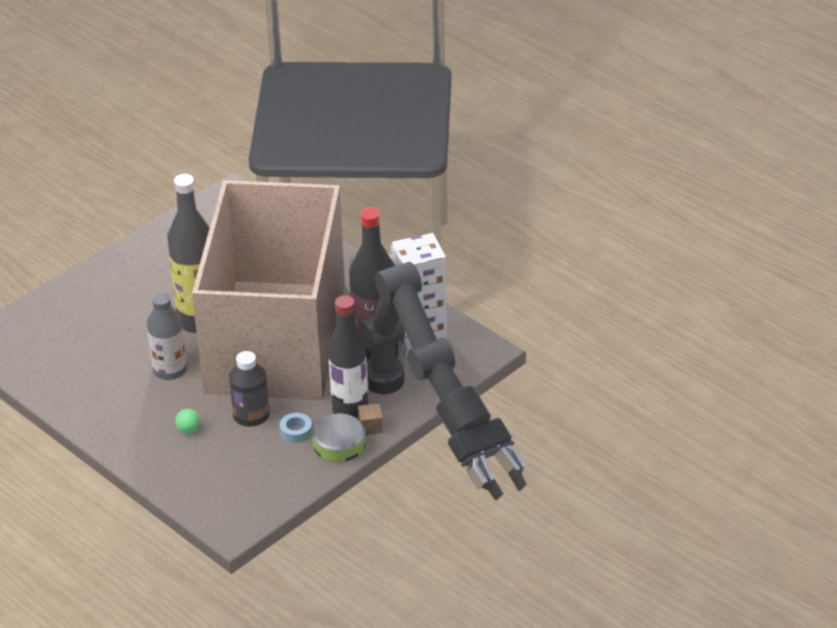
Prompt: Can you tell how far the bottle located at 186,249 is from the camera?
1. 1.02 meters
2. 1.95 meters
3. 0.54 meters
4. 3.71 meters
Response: 4

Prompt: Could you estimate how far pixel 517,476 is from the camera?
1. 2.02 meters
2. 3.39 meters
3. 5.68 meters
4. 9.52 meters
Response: 2

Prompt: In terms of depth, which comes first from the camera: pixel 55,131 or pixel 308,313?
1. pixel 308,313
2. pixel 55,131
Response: 1

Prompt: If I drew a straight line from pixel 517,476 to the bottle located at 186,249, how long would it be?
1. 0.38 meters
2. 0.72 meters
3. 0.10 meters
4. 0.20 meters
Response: 2

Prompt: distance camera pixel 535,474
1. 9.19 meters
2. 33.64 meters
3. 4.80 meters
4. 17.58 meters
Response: 3

